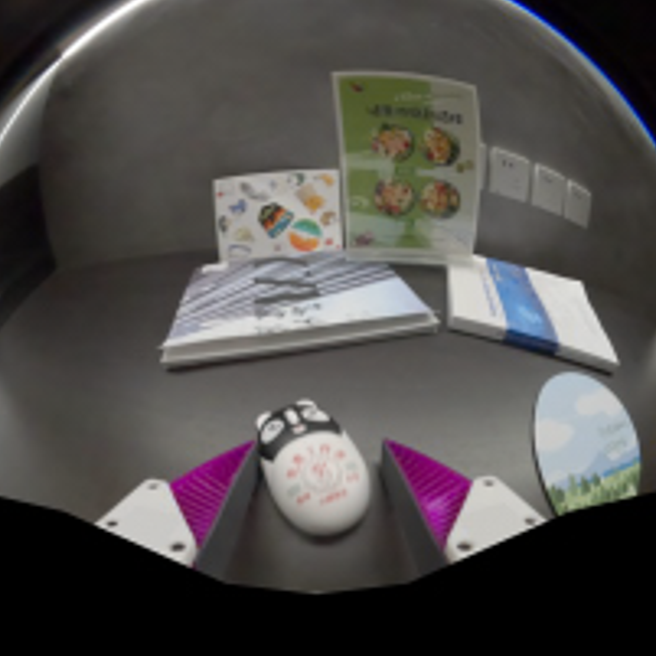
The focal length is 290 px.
From the viewpoint of this shot, is pixel column 213, row 321 under 140 millimetres away? True or false?
false
Find the depth of pixel column 311, row 546. I need it in millimetres.
Maybe 136 millimetres.
Pixel column 190, row 252 to pixel column 416, row 305, how far? I need it in millimetres.
They're about 462 millimetres apart.
How far is it from pixel column 487, row 468 over to pixel column 200, row 233? I need it in millimetres.
Roughly 591 millimetres.
